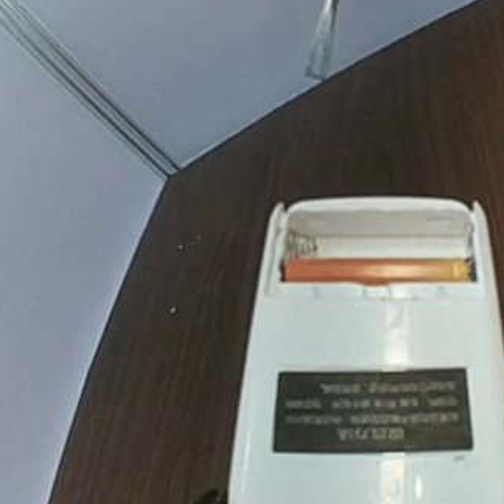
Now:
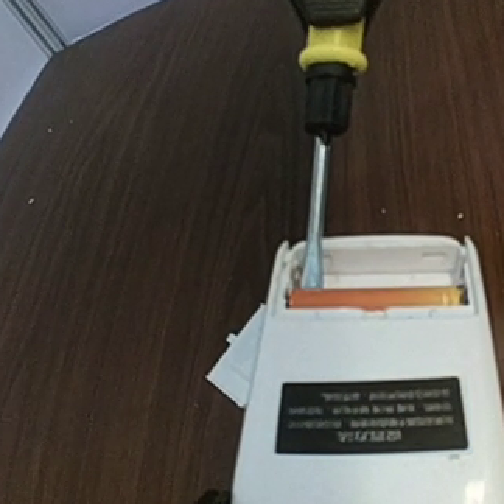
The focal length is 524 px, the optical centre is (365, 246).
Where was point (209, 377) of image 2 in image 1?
hidden
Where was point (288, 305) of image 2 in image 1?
moved
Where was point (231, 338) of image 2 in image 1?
hidden
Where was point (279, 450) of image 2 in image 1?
moved
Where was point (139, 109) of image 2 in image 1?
[260, 221]
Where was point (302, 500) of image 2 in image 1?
moved
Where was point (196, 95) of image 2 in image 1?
hidden
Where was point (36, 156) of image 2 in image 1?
[171, 270]
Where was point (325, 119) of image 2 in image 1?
moved
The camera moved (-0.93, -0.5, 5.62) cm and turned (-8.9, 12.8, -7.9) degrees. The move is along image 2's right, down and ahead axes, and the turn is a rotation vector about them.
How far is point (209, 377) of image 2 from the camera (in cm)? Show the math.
Same point in image 1: hidden, so can't triangulate
Depth ≈ 25.4 cm
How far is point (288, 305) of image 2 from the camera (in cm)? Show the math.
Same point in image 1: it moved, so can't triangulate
Depth ≈ 11.9 cm
